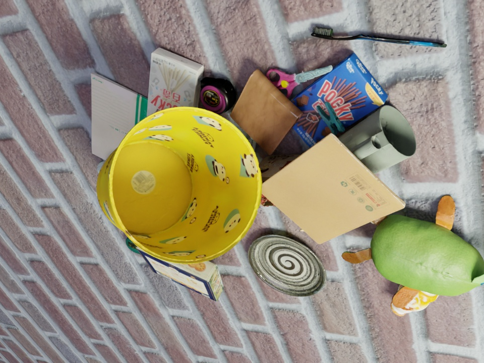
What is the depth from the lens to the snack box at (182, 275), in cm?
106.3
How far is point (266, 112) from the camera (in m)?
0.739
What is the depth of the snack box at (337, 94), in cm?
71.4
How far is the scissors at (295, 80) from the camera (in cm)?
70.3
